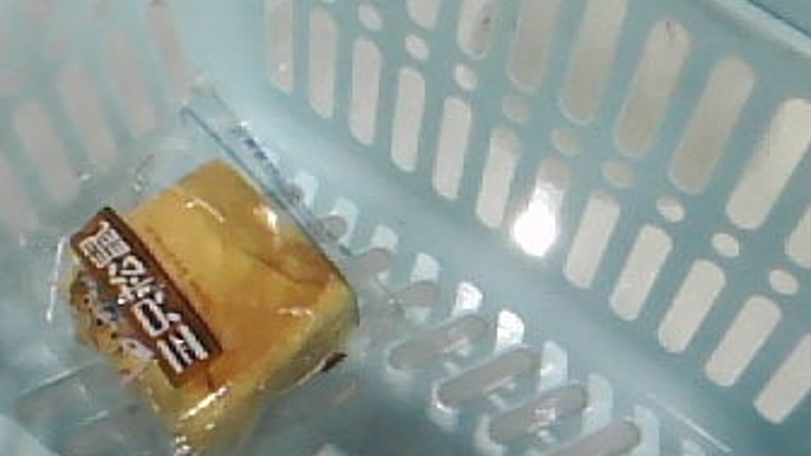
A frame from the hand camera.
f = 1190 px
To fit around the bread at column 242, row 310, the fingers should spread 0.07m.
